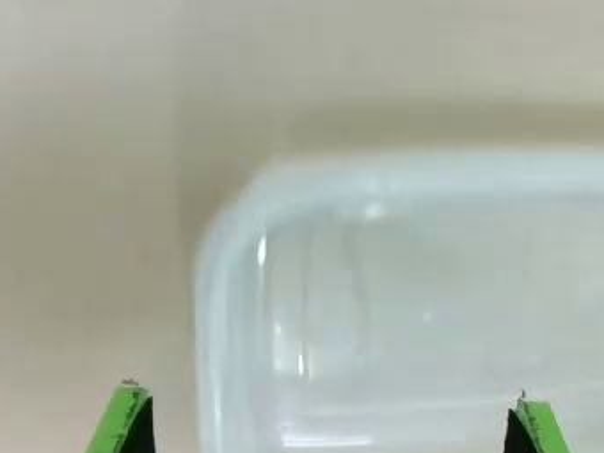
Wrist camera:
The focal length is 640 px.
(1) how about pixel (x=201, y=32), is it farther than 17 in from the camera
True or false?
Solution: false
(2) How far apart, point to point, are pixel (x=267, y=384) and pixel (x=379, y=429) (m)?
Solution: 0.069 m
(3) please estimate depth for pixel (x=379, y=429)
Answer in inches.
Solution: 13.2 in
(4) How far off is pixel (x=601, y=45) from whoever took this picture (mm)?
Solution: 278 mm
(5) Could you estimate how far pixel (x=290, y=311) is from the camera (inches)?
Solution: 12.0 in
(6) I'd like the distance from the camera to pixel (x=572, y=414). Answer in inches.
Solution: 13.9 in
